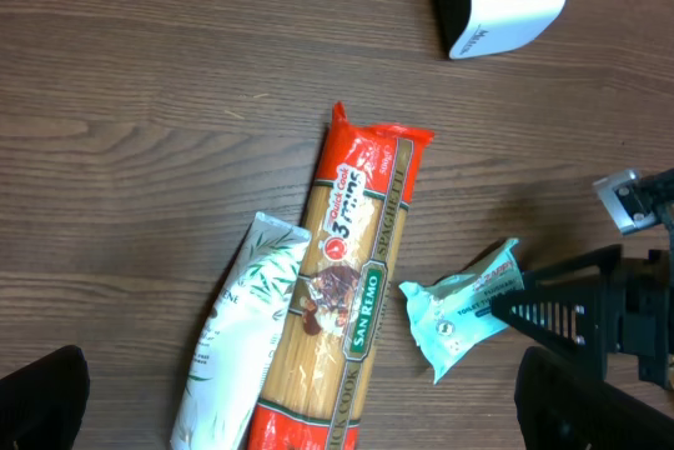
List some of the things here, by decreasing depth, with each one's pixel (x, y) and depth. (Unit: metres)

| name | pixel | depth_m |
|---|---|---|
| red spaghetti package | [313, 394] | 0.311 |
| white tube | [236, 346] | 0.295 |

